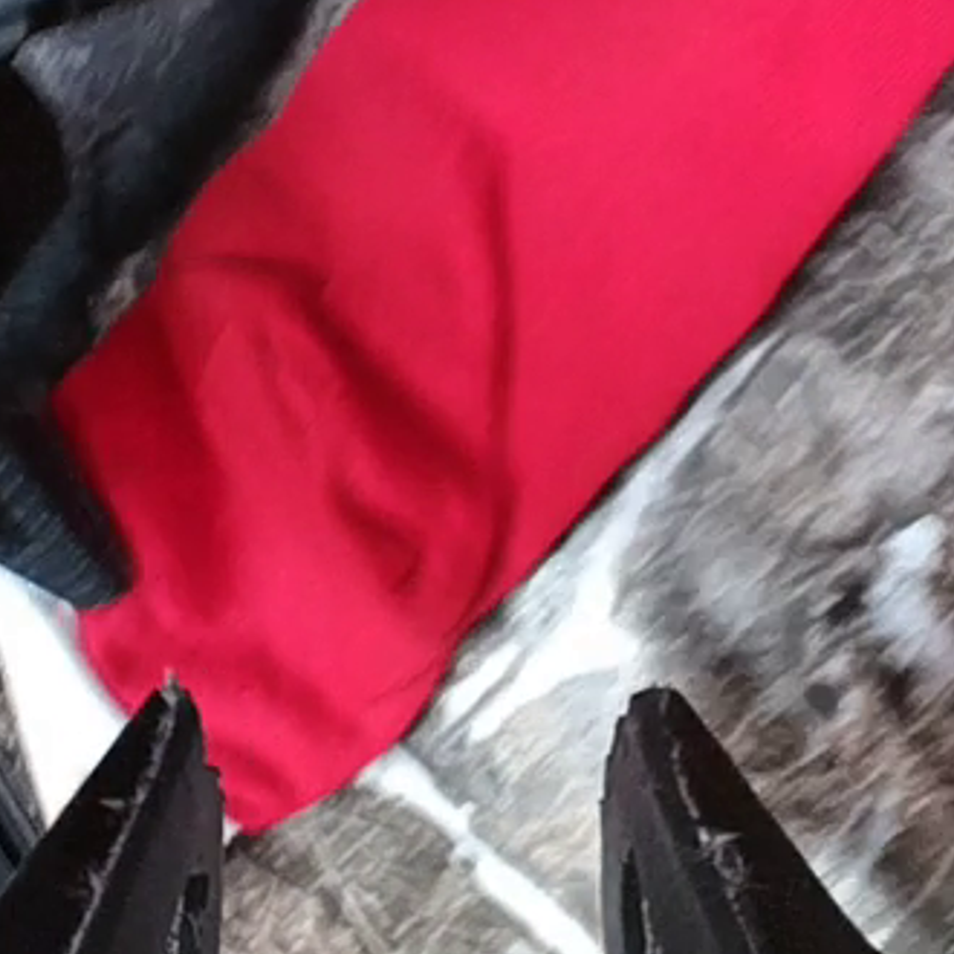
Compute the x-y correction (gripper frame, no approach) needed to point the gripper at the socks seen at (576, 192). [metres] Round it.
right 0.02, up 0.05
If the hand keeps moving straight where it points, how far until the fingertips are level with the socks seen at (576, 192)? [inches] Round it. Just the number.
3
